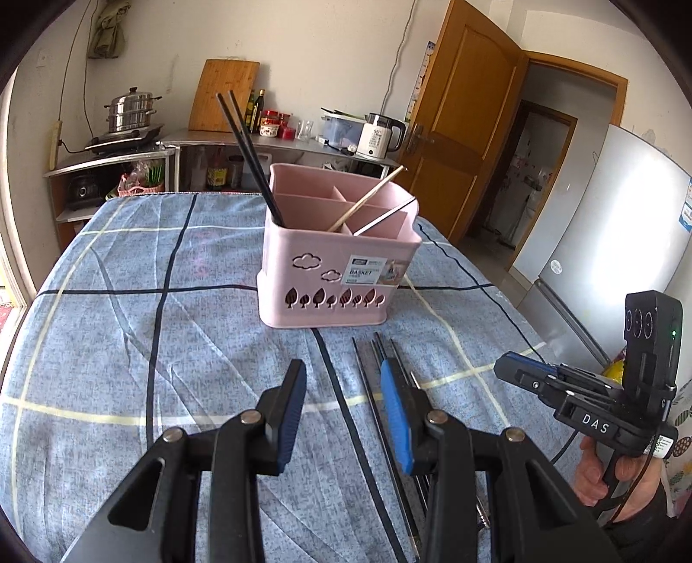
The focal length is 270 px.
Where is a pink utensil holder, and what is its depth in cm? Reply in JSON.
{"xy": [315, 278], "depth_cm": 24.4}
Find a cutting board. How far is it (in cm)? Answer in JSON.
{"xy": [205, 118], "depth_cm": 104.6}
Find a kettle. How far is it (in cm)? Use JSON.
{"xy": [376, 135], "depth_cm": 110.1}
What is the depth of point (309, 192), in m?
0.272
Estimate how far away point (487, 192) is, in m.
2.766
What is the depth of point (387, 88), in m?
1.295
